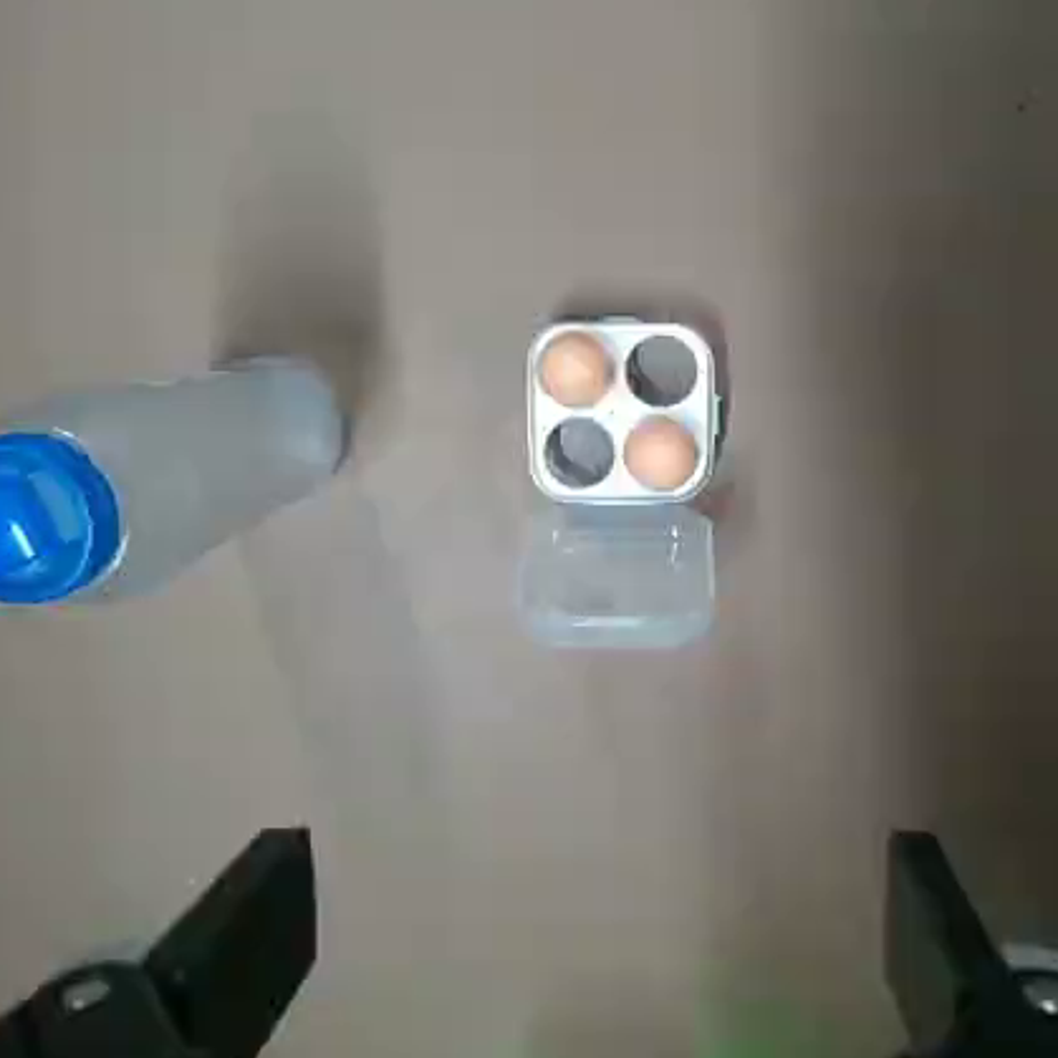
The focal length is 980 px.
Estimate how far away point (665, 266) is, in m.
0.566
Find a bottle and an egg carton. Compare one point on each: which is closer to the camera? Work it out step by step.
Bottle: pixel (94, 491), depth ≈ 35.9 cm
Egg carton: pixel (579, 440), depth ≈ 56.1 cm
Depths: 35.9 < 56.1
Closer: bottle
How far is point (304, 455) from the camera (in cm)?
53.3
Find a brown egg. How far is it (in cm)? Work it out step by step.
Position in the image: (662, 453)
Edges: (634, 428), (686, 480)
Size in pixels = √((686 − 634)² + (480 − 428)²) = 74 px
Real size ≈ 4.1 cm
Distance = focal length × real size / size in pixels = 980 × 4.1 / 74 = 54.3 cm
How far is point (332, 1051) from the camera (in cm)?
69.2
